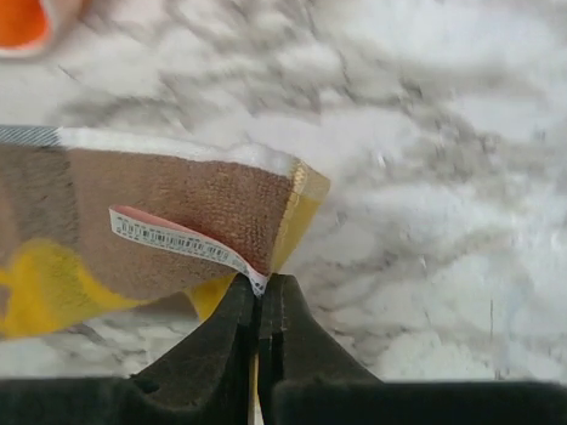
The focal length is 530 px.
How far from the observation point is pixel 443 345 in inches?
12.72

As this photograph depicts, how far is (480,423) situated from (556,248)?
32.0cm

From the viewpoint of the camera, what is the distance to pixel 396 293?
329 mm

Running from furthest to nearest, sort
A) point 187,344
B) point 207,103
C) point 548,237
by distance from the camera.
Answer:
point 207,103 > point 548,237 > point 187,344

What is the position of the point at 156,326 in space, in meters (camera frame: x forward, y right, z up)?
(0.357, -0.086, -0.077)

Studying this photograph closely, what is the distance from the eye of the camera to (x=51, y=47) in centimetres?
37.9

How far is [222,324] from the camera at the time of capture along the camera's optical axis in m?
0.10

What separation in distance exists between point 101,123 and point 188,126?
65 millimetres

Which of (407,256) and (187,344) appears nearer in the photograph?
(187,344)

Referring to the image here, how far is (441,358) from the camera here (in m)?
0.32

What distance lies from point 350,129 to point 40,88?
22.4 centimetres

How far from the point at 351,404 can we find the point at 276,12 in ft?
1.14

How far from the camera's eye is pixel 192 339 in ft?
0.30

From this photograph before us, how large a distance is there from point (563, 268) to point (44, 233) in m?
0.28

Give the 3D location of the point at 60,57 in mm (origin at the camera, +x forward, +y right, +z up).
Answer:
(377, -159, 110)

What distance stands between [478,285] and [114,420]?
0.32 m

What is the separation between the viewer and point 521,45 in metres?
0.32

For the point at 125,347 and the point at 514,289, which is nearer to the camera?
the point at 514,289

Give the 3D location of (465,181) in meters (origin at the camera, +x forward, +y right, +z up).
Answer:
(0.324, 0.113, 0.019)

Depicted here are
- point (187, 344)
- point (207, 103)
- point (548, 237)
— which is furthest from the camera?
point (207, 103)

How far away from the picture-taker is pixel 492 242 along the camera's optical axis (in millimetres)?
320

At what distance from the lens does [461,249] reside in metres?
0.32

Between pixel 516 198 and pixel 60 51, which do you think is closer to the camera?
pixel 516 198
